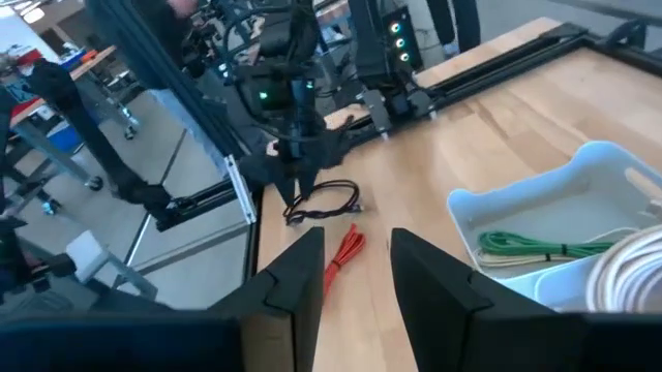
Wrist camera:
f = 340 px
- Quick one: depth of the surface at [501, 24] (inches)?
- ~102.5 inches.
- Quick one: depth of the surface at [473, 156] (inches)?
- ~22.4 inches.
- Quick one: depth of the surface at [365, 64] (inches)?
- ~25.0 inches.
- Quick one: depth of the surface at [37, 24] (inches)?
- ~165.2 inches.
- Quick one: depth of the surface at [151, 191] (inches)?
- ~30.3 inches.
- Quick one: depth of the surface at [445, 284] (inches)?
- ~2.7 inches.
